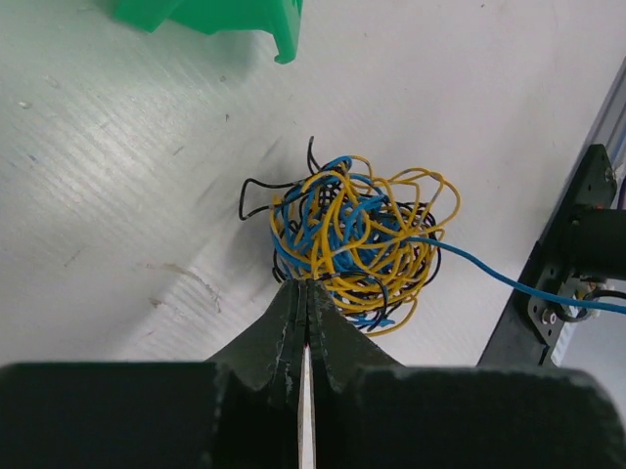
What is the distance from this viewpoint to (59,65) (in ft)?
0.48

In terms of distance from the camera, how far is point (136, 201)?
16.6cm

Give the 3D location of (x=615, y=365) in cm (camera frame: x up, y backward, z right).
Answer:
(-16.0, -51.0, 36.9)

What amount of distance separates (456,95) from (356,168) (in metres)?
0.10

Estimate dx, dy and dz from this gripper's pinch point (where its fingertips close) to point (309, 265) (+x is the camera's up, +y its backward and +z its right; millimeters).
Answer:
(8, -19, 1)

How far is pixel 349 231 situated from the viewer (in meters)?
0.17

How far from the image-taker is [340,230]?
0.552ft

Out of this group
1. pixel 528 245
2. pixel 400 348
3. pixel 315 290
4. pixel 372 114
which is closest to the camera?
pixel 315 290

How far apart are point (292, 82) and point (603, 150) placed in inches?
14.89

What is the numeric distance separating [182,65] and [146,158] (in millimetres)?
41

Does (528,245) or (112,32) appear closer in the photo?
(112,32)

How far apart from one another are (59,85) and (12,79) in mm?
14

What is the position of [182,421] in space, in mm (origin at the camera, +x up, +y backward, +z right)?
(-14, -31, -10)

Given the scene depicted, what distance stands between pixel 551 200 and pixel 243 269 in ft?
1.01

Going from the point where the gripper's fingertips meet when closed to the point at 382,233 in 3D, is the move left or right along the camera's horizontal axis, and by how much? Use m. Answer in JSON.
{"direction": "right", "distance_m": 0.030}

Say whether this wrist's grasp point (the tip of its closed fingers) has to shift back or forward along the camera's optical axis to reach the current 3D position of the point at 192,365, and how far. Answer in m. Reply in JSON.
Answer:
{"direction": "back", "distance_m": 0.116}

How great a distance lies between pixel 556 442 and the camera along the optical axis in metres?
0.03

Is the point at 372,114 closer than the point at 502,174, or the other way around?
the point at 372,114

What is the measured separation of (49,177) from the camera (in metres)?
0.15

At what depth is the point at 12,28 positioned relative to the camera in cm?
13.8

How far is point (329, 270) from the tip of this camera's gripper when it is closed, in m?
0.02

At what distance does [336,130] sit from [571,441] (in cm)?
20.6

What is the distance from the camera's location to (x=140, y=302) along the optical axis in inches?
6.69

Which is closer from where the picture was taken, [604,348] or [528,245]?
[528,245]

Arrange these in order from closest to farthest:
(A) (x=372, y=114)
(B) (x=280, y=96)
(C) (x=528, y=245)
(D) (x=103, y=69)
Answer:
(D) (x=103, y=69) < (B) (x=280, y=96) < (A) (x=372, y=114) < (C) (x=528, y=245)

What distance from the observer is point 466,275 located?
12.05 inches

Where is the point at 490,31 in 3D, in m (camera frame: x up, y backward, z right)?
(0.143, -0.299, 0.125)
